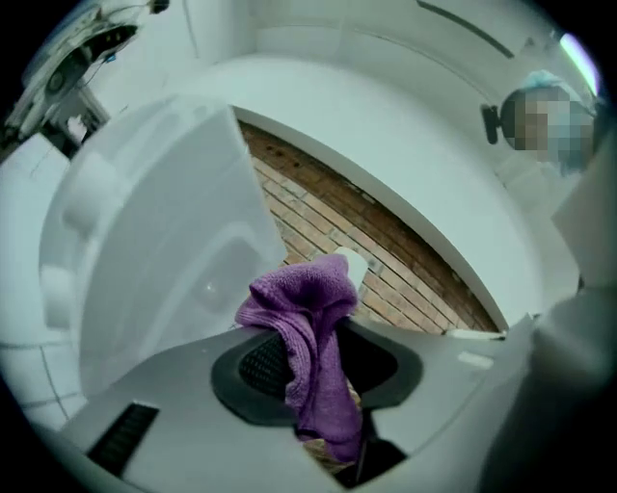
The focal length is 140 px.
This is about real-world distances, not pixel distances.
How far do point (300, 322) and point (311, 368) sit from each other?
3.9 centimetres

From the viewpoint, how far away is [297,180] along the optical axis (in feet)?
2.018

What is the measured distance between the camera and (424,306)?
506 mm

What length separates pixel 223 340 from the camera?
0.063m

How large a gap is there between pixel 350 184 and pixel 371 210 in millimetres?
156

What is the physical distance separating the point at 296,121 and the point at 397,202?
566mm

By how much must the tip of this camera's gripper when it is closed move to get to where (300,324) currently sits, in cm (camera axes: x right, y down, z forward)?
(-1.5, -0.1, -2.0)

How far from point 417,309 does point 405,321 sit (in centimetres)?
8.0

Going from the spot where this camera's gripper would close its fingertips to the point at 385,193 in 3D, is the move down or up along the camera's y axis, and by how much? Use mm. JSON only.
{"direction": "up", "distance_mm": 258}

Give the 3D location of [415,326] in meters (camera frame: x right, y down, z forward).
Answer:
(0.440, 0.339, 0.481)

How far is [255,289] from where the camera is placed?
0.089m

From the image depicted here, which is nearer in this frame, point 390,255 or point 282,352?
point 282,352

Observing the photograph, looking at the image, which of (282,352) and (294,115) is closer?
(282,352)

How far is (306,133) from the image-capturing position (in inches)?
20.48

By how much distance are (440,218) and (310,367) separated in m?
0.669

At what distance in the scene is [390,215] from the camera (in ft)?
1.977

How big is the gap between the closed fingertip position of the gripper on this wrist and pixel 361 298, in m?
0.453

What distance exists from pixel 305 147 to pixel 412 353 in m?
0.736

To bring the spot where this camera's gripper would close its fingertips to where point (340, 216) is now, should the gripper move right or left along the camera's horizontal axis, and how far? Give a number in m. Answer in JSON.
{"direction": "right", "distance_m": 0.117}

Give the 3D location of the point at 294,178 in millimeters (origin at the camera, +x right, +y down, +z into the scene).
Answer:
(-71, -303, 617)

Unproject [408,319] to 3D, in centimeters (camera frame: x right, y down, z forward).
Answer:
(39.8, 29.9, 48.9)

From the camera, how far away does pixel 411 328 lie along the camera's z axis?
1.571ft

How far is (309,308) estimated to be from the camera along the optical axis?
99mm

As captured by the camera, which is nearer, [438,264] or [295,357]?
[295,357]

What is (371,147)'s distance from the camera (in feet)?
1.725
